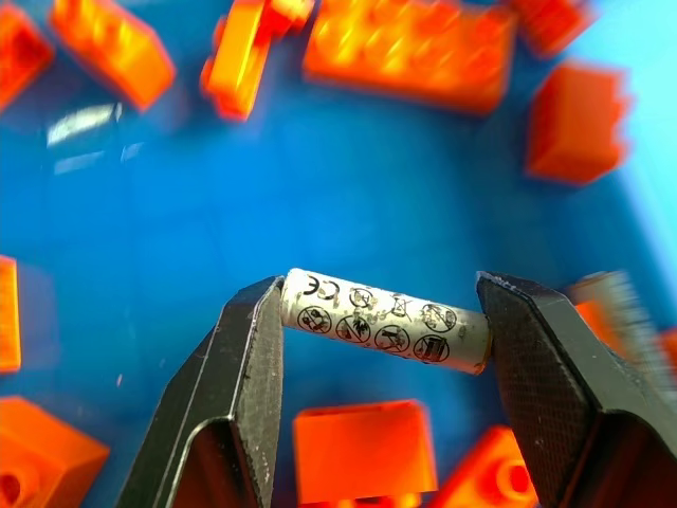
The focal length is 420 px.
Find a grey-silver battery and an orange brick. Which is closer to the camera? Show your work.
Grey-silver battery: at (396, 323), depth ~ 9.5 cm
Orange brick: at (440, 53), depth ~ 12.7 cm
Comparison: 9.5 < 12.7
Answer: grey-silver battery
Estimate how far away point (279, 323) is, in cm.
9.7
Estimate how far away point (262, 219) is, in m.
0.122
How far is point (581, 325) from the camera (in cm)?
7.1
